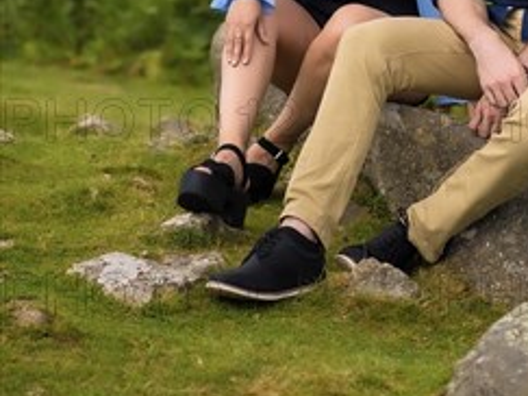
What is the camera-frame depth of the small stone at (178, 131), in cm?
887.9
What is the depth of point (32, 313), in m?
5.895
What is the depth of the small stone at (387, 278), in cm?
644.1
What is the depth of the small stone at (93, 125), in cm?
924.6
